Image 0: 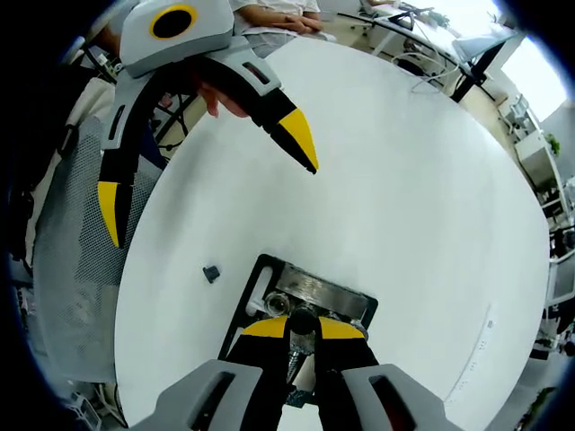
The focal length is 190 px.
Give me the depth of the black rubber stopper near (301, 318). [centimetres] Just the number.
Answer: 11.7
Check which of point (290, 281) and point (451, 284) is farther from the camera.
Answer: point (451, 284)
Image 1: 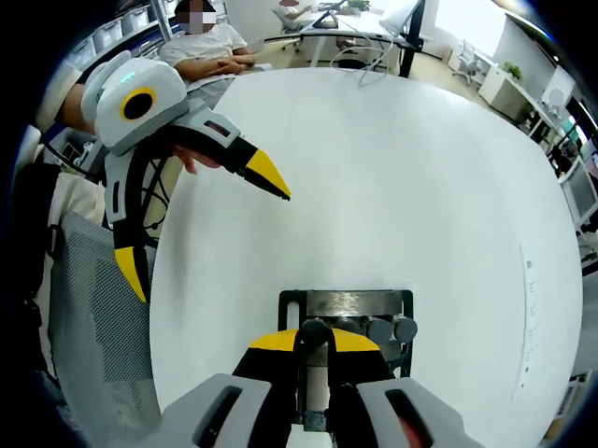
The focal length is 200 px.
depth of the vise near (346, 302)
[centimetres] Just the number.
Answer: 14.9
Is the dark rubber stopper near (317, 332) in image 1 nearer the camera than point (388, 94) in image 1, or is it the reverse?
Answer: dark rubber stopper near (317, 332) in image 1
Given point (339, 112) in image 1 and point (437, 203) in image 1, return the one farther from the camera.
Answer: point (339, 112) in image 1
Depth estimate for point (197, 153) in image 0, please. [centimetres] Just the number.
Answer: 22.0
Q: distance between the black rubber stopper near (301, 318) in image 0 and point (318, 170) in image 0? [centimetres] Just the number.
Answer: 16.5
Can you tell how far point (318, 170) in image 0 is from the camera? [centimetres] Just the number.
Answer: 21.8
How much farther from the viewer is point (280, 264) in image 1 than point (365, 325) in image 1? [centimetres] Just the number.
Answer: 7.4
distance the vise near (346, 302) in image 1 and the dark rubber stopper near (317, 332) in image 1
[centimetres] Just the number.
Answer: 4.0
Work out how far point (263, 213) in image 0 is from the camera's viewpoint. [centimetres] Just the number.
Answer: 20.5
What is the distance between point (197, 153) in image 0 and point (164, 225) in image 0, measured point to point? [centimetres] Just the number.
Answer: 10.6
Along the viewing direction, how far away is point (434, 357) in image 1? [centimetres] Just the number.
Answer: 15.9
